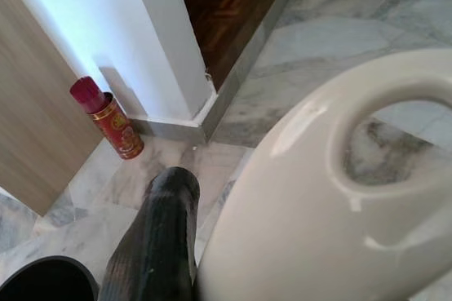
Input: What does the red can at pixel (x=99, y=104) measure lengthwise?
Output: roughly 0.316 m
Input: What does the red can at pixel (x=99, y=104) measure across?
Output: roughly 0.095 m
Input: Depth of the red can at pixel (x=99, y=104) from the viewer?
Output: roughly 1.010 m
